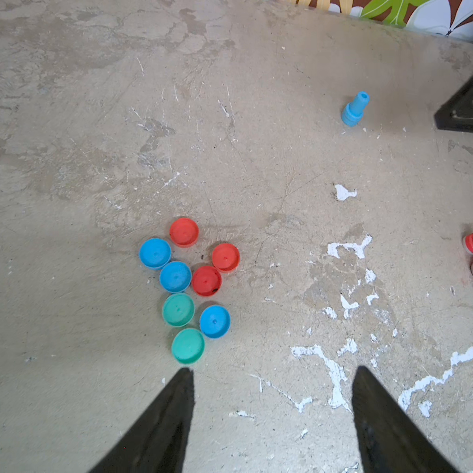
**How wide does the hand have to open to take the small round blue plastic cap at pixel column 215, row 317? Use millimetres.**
The small round blue plastic cap at pixel column 215, row 317: about 26 millimetres.

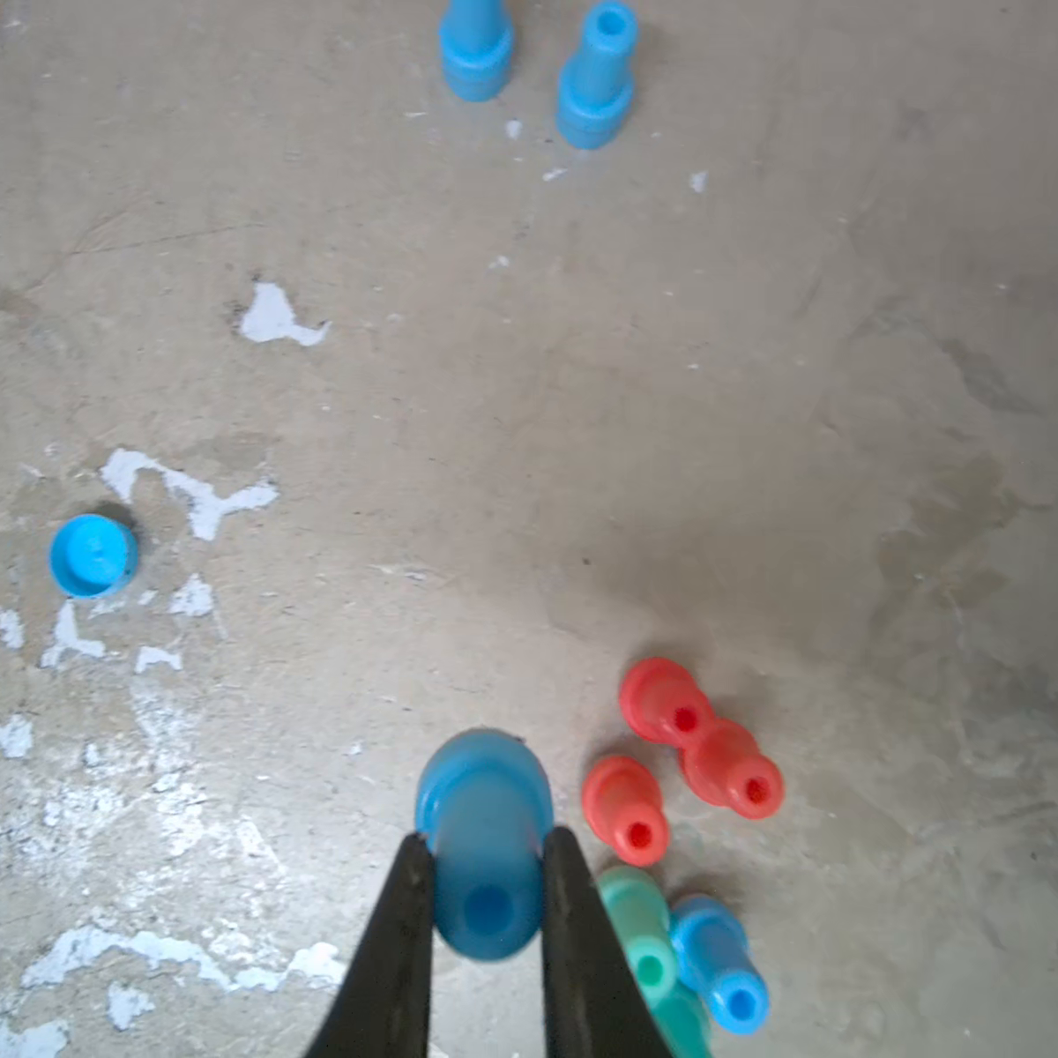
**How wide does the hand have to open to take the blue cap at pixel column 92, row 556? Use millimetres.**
The blue cap at pixel column 92, row 556: about 31 millimetres.

